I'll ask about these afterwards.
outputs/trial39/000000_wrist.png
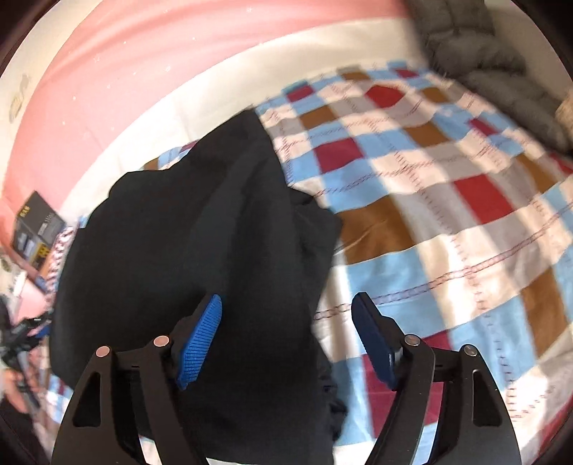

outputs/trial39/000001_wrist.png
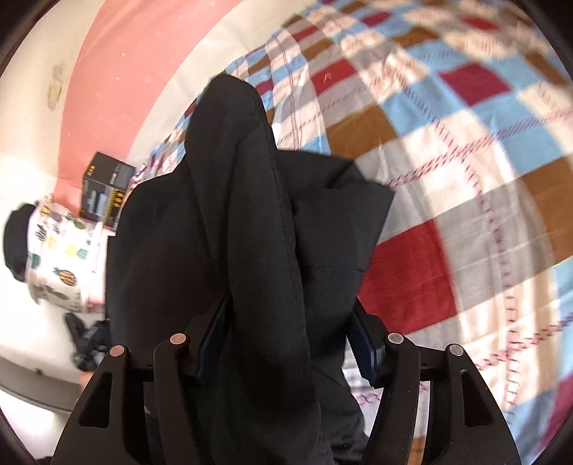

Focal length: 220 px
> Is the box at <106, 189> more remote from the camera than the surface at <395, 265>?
yes
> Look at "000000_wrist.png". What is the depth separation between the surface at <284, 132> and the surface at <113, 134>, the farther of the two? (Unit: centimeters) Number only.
7.1
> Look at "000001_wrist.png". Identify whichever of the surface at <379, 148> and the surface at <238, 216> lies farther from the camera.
surface at <379, 148>
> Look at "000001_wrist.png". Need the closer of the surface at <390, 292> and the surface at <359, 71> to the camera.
surface at <390, 292>
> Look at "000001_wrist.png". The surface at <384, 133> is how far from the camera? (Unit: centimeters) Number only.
17.2
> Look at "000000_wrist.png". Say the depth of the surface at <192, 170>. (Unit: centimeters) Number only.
21.7
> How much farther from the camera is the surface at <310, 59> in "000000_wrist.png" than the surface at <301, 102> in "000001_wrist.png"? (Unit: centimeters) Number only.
15.1
